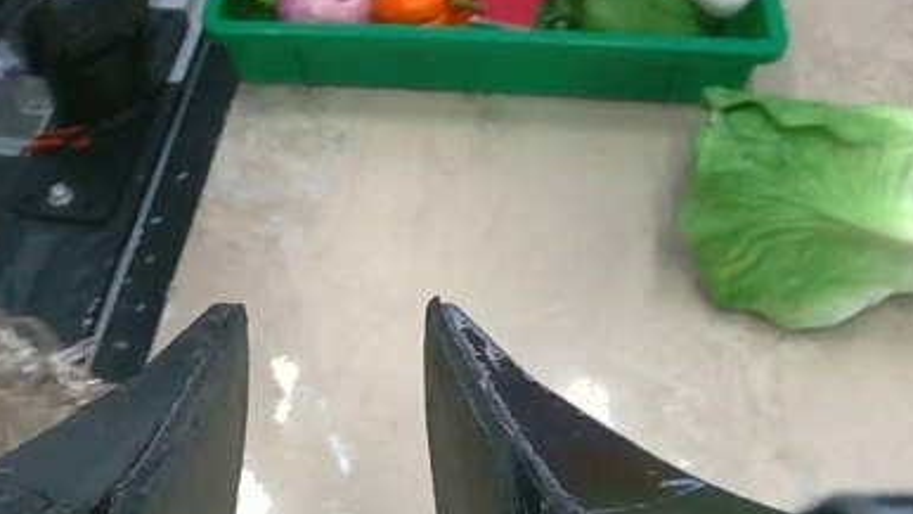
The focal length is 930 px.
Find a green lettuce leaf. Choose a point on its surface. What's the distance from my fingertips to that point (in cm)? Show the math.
Where the fingertips would meet: pixel (331, 320), depth ~ 14.9 cm
Green lettuce leaf: pixel (824, 211), depth ~ 47.0 cm
Forward = object depth - fingertip depth = 47.0 - 14.9 = 32.1 cm
Right of the fingertips ~ 24.7 cm
Down from the fingertips ~ -1.6 cm
Distance = sqrt(forward**2 + right**2 + down**2) = sqrt(32.1**2 + 24.7**2 + (-1.6)**2) = 40.5 cm
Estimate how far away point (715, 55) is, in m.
0.565
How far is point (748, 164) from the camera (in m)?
0.483
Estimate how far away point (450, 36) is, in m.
0.585
